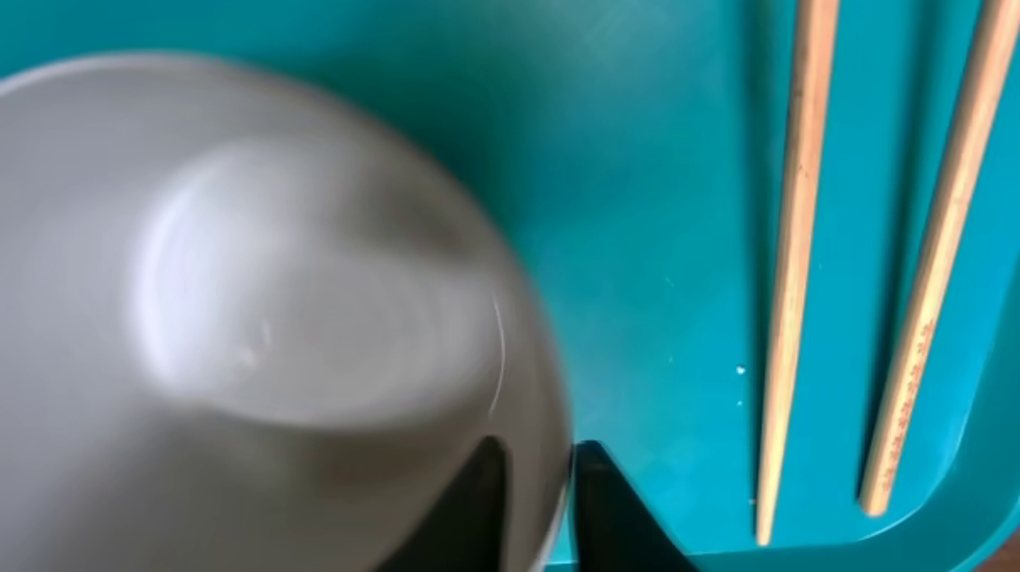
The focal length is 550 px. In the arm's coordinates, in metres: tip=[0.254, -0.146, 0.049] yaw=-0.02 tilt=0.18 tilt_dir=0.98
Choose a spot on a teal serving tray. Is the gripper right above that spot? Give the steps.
Teal serving tray: at (583, 80)
Going straight down, the gripper lands at: (523, 363)
Offset right in the image ≈ 0.015 m
Offset up in the image ≈ 0.065 m
Image right, in the arm's axes = (cos(yaw), sin(yaw)) = (cos(-0.02), sin(-0.02)) = (1.000, -0.020)
Image up, in the arm's axes = (-sin(yaw), cos(yaw)) = (0.020, 1.000)
Move = offset right × image right + offset up × image up = 0.015 × (1.000, -0.020) + 0.065 × (0.020, 1.000) = (0.016, 0.065) m
Goal = tip + move = (0.254, -0.146) + (0.016, 0.065) = (0.270, -0.081) m
Length of the move = √(0.016² + 0.065²) = 0.067 m
Lined up (within 0.02 m)? 0.067 ≥ 0.02, so no
